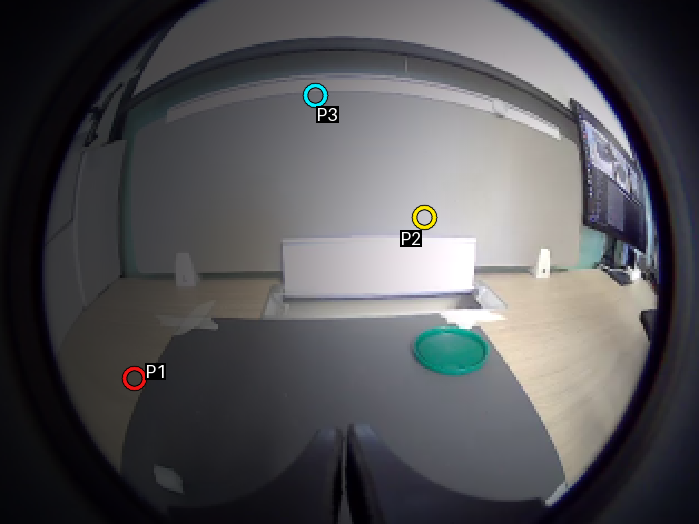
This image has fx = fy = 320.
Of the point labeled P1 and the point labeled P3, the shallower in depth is the point labeled P1.
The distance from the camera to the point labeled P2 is 482 mm.
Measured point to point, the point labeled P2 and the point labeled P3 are 262 mm apart.
